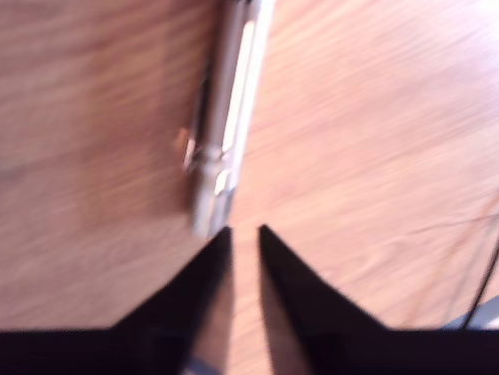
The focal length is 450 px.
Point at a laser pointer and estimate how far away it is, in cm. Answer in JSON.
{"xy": [232, 84], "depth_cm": 16.2}
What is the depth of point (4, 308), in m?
0.175
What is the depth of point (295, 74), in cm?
18.0
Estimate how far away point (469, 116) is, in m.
0.240
